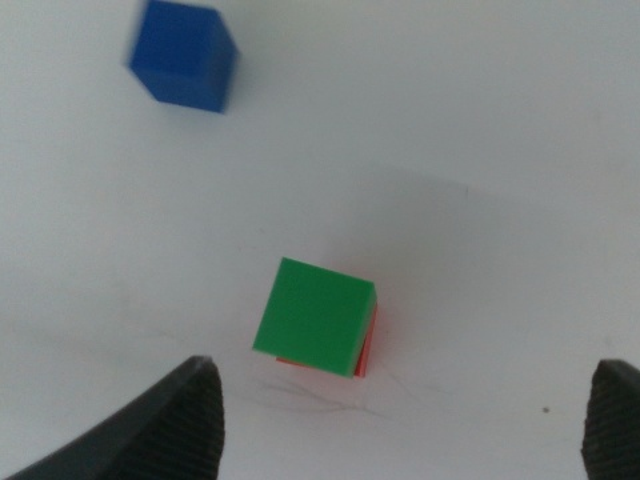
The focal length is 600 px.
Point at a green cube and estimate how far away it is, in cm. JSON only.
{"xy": [322, 304], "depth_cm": 30.6}
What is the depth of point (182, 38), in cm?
40.4
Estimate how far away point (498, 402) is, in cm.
39.4
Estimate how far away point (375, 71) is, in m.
0.455
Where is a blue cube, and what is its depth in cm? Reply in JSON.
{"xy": [184, 51], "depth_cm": 40.3}
